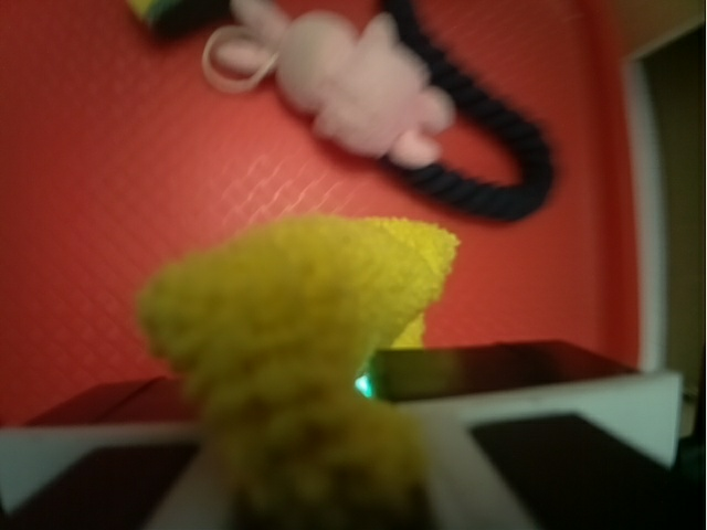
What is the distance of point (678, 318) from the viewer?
0.211m

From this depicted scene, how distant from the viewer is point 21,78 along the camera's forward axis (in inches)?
5.85

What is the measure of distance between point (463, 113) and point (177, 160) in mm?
140

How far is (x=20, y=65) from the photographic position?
148 millimetres

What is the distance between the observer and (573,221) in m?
0.199

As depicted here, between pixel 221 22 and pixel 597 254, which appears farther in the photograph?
pixel 597 254

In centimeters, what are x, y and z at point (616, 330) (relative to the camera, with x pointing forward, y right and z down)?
(19.7, 16.0, 3.5)

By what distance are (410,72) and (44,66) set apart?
16.4 cm

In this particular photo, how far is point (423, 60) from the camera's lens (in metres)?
0.169

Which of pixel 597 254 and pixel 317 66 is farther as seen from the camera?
pixel 597 254

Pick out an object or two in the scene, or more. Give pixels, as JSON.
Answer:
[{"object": "yellow cloth", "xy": [297, 330]}]

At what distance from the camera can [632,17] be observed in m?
0.178

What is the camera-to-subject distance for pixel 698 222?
0.645 ft

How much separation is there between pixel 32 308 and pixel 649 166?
0.349 meters

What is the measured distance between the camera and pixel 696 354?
201 millimetres

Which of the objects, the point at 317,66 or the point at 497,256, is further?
the point at 497,256

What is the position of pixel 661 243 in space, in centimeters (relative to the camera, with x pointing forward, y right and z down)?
(21.7, 21.0, -1.7)

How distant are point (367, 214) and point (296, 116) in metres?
0.057
